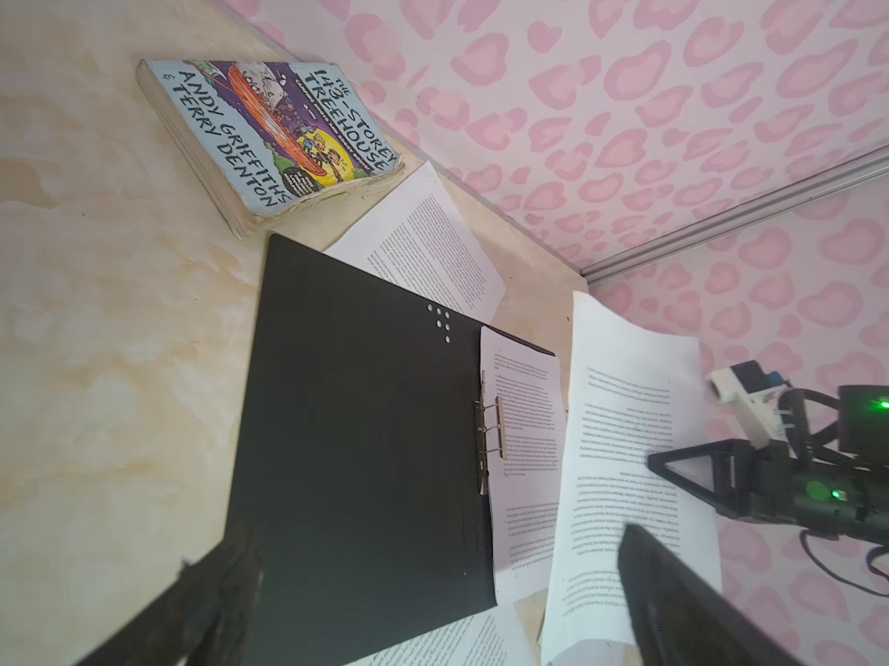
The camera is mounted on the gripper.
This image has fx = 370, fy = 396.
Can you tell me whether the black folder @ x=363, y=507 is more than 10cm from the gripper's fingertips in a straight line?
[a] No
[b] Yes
b
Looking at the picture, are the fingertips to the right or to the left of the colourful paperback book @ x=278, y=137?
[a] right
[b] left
a
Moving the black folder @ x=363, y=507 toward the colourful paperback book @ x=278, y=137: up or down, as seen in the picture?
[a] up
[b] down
a
